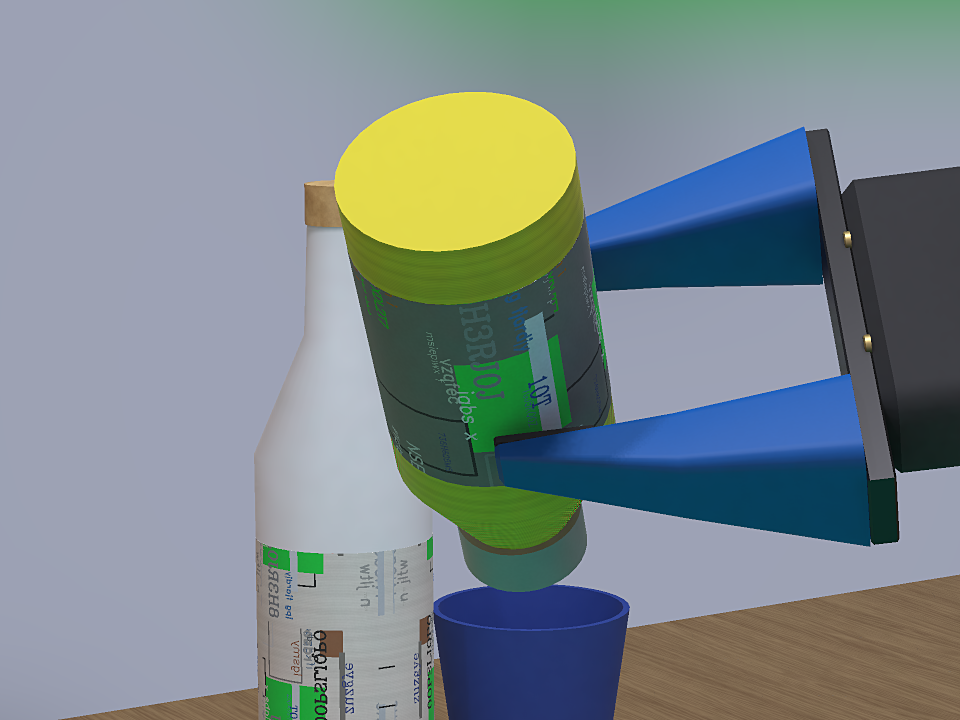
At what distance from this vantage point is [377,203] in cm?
58.6

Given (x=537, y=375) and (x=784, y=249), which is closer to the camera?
(x=537, y=375)

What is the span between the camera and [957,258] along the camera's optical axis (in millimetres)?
618

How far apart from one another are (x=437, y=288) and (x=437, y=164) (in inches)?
1.15

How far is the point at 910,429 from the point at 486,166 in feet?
0.346

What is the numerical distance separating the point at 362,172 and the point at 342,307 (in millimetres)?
581

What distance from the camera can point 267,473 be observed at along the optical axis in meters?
1.178

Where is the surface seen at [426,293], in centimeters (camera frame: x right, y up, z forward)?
(-1.1, 1.4, 58.2)

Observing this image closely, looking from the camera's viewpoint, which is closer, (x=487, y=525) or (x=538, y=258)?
(x=538, y=258)

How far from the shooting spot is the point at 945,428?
594mm

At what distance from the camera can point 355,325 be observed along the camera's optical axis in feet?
3.859

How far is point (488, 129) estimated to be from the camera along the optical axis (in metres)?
0.599

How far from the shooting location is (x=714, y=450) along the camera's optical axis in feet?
1.934

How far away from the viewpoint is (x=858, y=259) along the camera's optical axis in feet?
2.053

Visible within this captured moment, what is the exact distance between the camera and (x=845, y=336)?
1.999ft

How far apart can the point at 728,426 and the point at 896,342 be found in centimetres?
4.2

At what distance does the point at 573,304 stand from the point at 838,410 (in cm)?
6.1

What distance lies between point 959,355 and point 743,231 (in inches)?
2.70

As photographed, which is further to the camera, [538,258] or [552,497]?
[552,497]

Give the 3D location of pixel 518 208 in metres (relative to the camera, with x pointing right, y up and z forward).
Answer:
(0.008, 0.031, 0.579)

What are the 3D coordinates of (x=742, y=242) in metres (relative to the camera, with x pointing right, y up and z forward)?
(0.060, 0.027, 0.645)
